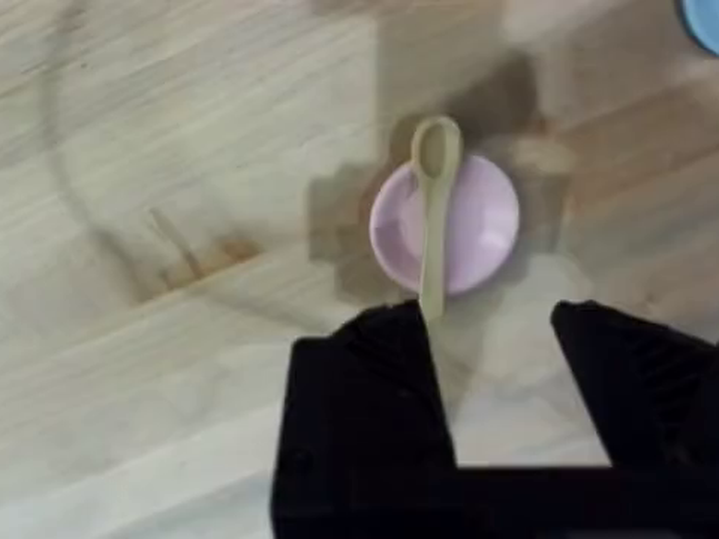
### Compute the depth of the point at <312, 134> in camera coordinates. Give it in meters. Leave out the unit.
0.273

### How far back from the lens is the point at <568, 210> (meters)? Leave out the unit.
0.302

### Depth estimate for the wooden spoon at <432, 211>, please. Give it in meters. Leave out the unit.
0.277

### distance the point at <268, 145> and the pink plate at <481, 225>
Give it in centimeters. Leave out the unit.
12.0

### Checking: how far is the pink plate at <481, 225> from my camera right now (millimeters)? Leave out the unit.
295

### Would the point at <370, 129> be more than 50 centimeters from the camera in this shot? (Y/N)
N

